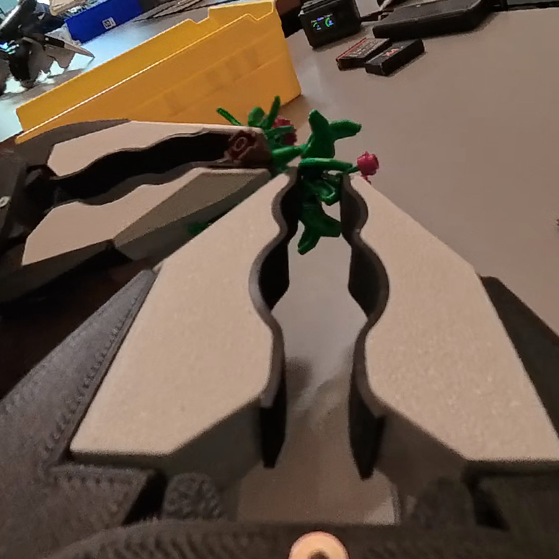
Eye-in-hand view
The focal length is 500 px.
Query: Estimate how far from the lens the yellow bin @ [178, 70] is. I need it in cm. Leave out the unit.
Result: 46.7
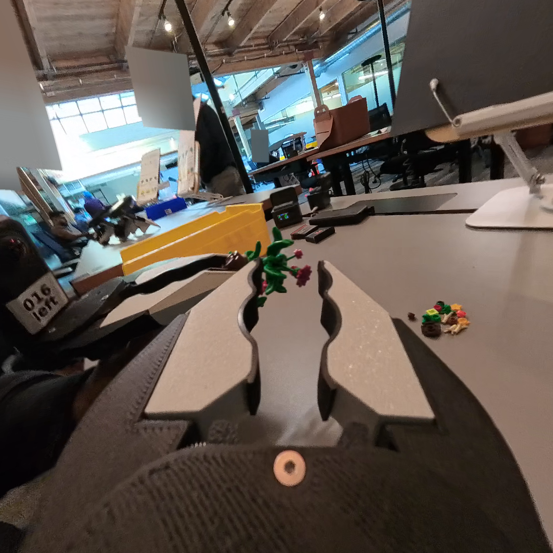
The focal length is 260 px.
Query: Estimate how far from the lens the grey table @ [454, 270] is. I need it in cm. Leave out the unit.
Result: 29.5
